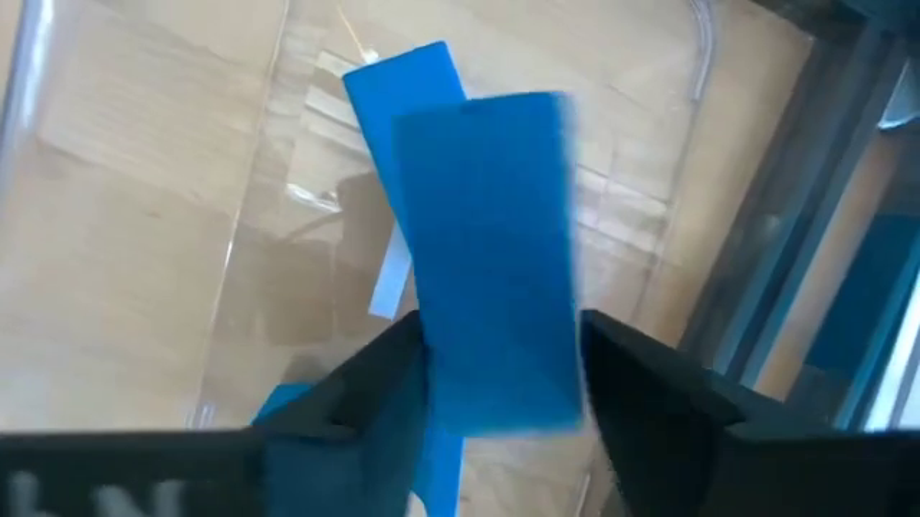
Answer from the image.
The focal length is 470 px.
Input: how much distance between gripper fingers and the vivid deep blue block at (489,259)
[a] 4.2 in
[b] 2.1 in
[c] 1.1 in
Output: [c] 1.1 in
